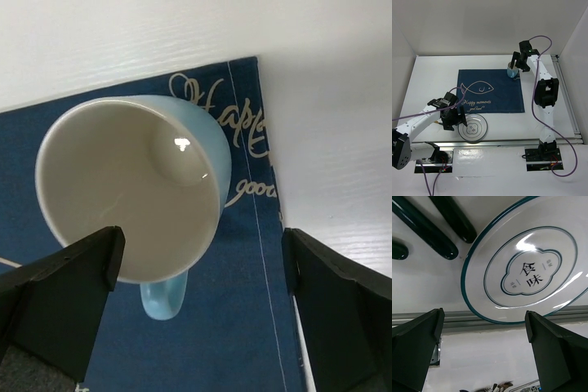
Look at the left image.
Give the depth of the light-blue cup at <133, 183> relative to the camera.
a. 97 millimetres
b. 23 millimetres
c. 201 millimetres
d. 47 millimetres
c. 201 millimetres

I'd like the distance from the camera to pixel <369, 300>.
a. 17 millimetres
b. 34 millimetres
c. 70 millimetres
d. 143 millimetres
c. 70 millimetres

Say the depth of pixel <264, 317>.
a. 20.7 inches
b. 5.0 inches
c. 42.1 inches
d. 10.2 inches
d. 10.2 inches

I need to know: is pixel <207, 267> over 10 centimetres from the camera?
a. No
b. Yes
b. Yes

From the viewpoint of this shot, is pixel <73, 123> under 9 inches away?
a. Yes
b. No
a. Yes

